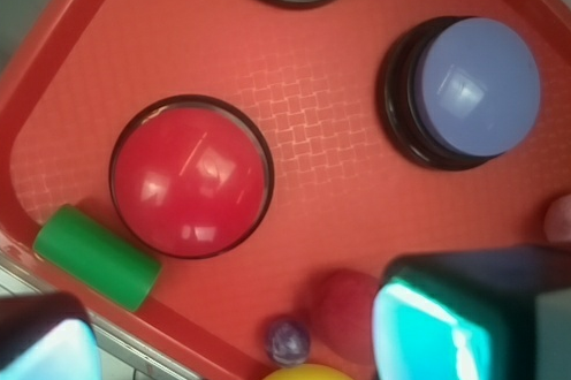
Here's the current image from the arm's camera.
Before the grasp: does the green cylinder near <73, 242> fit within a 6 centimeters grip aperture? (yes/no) Yes
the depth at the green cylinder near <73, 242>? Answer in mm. The range from the camera to the green cylinder near <73, 242> is 180 millimeters.
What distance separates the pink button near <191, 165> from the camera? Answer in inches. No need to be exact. Measured from the camera, the pink button near <191, 165> is 7 inches away.
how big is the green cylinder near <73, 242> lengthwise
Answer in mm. Based on the photo, the length of the green cylinder near <73, 242> is estimated at 59 millimeters.
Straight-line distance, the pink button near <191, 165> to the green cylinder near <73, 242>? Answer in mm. A string stretched from the pink button near <191, 165> to the green cylinder near <73, 242> would measure 70 millimeters.
